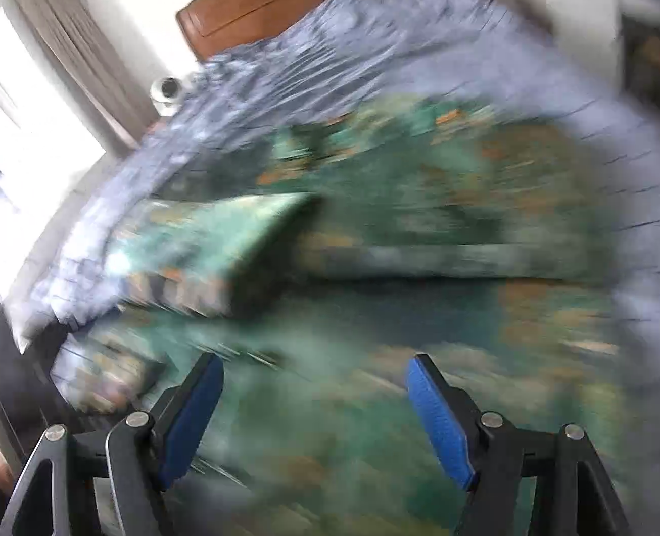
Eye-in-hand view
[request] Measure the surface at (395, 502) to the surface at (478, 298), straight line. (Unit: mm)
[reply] approx 133 mm
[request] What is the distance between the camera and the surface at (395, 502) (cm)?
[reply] The camera is 11.9 cm from the surface at (395, 502).
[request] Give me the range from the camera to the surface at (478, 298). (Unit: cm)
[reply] Close to 18.7 cm.
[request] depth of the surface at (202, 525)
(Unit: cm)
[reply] That's 13.6 cm.
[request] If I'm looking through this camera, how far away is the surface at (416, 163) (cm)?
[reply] Close to 27.4 cm.
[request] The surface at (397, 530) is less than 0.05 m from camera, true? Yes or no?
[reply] No.
